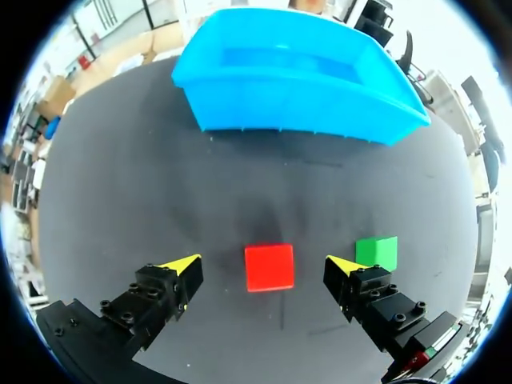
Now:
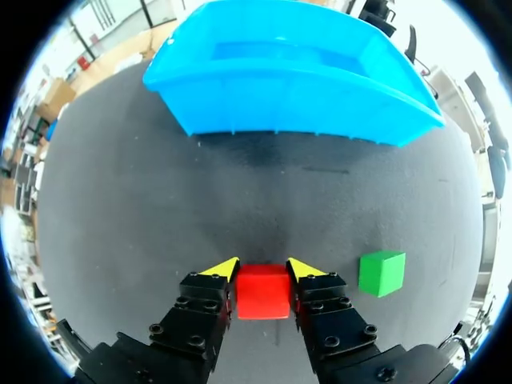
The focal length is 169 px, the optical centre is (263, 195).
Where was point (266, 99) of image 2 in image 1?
[274, 101]
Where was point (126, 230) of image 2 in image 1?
[137, 218]
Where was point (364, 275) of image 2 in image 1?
[361, 259]
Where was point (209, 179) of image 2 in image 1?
[220, 171]
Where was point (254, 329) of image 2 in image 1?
[260, 312]
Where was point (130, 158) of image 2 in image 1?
[143, 151]
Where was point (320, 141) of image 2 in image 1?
[318, 138]
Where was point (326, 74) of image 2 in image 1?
[324, 82]
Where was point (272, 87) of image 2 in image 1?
[279, 91]
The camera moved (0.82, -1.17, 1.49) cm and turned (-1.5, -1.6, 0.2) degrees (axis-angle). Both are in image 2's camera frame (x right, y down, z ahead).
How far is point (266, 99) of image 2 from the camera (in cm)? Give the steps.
Same point in image 1: (274, 101)
Lens distortion: too large to triangulate
Depth ≈ 8.9 cm
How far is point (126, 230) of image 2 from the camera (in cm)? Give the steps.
Same point in image 1: (137, 218)
Lens distortion: too large to triangulate
Depth ≈ 10.8 cm
